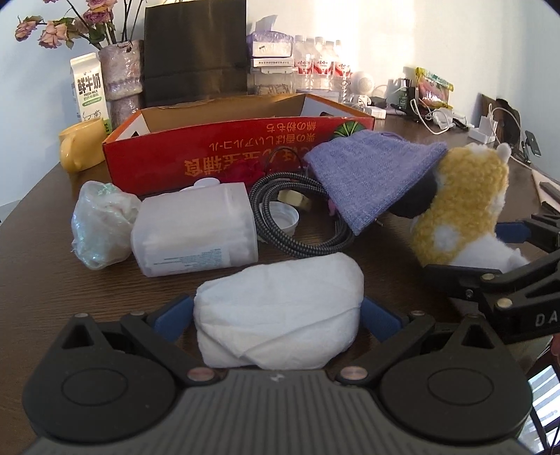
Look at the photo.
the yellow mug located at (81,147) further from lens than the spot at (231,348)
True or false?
true
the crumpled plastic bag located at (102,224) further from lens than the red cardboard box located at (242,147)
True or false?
false
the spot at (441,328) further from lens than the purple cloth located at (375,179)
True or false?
false
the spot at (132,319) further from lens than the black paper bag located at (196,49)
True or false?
false
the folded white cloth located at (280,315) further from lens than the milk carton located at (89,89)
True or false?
false
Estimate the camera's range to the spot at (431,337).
3.1 in
